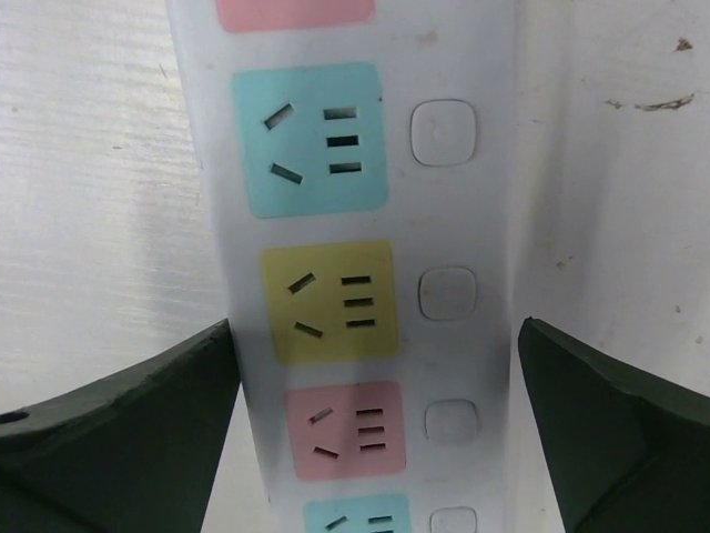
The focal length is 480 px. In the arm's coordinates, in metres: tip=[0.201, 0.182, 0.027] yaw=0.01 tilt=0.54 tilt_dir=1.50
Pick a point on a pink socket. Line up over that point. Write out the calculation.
Pink socket: at (345, 416)
Where the gripper would land: (382, 328)
Error right in the image ≈ -0.011 m
Error up in the image ≈ -0.018 m
Image right, in the arm's axes = (cos(yaw), sin(yaw)) = (cos(0.01), sin(0.01)) = (1.000, 0.010)
Image up, in the arm's axes = (-sin(yaw), cos(yaw)) = (-0.010, 1.000)
Move = error right * image right + error up * image up = -0.011 * (1.000, 0.010) + (-0.018) * (-0.010, 1.000) = (-0.011, -0.018) m
New position = tip + move = (0.201, 0.182) + (-0.011, -0.018) = (0.190, 0.164) m
Distance to move = sqrt((-0.011)^2 + (-0.018)^2) = 0.021 m
Lined up already (within 0.02 m)? 0.021 >= 0.02, so no
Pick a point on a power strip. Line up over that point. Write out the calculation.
Power strip: at (352, 99)
Where the gripper would land: (382, 328)
Error right in the image ≈ -0.007 m
Error up in the image ≈ 0.067 m
Image right, in the arm's axes = (cos(yaw), sin(yaw)) = (cos(0.01), sin(0.01)) = (1.000, 0.010)
Image up, in the arm's axes = (-sin(yaw), cos(yaw)) = (-0.010, 1.000)
Move = error right * image right + error up * image up = -0.007 * (1.000, 0.010) + 0.067 * (-0.010, 1.000) = (-0.008, 0.067) m
New position = tip + move = (0.201, 0.182) + (-0.008, 0.067) = (0.193, 0.249) m
Distance to move = sqrt((-0.008)^2 + 0.067^2) = 0.067 m
Lined up already (within 0.02 m)? 0.067 >= 0.02, so no
